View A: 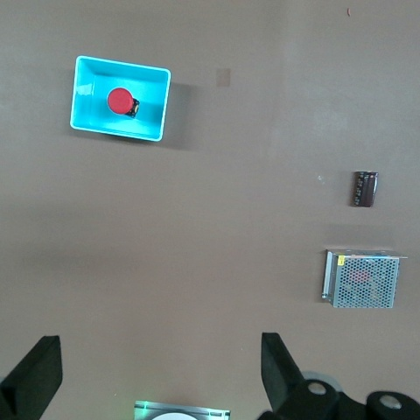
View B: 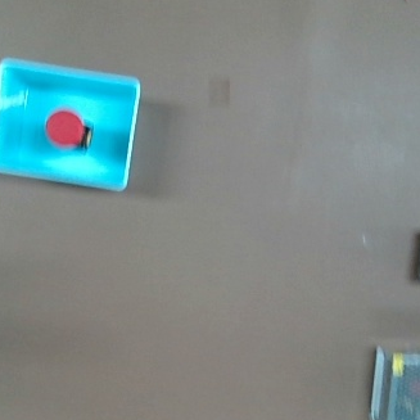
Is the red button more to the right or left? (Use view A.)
left

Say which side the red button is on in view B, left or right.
left

